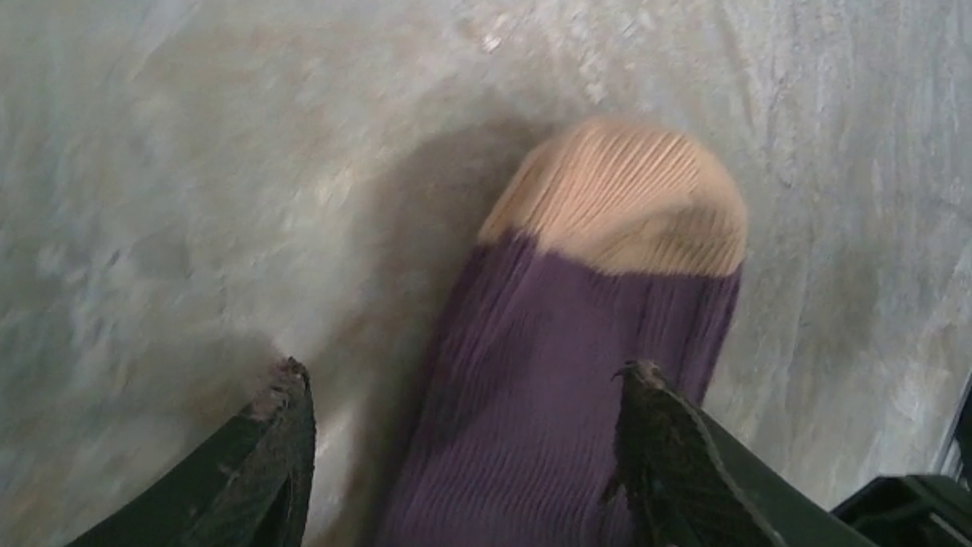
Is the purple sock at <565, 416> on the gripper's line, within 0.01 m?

No

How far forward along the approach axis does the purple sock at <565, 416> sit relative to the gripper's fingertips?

0.020 m

